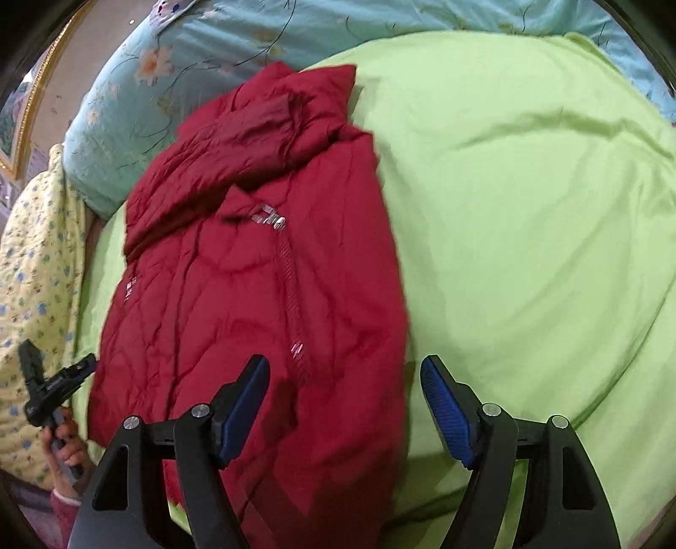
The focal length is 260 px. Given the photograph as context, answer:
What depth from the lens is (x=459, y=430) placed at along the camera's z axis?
69 mm

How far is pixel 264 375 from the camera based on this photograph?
4.16 inches

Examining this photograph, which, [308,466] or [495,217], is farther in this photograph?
[495,217]

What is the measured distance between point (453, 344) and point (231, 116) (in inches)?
14.23

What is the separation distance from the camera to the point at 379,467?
10.1 cm

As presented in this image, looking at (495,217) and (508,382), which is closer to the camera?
(508,382)

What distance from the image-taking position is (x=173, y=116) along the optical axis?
15.64 inches

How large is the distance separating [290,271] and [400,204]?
3.80 inches

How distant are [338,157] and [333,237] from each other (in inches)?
3.65

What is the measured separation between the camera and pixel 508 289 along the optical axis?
12.6 cm

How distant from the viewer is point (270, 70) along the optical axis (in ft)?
1.045

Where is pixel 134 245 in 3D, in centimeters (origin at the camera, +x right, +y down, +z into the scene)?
(-33.7, -7.1, 31.9)

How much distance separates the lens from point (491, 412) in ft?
0.222

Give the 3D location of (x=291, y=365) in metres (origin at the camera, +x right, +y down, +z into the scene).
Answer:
(-0.029, 0.044, 0.142)

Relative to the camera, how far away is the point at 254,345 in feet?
0.521

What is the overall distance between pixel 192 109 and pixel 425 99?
19.35 inches

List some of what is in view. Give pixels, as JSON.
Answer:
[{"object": "yellow patterned cloth", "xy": [30, 270]}]

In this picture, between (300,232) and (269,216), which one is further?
(269,216)
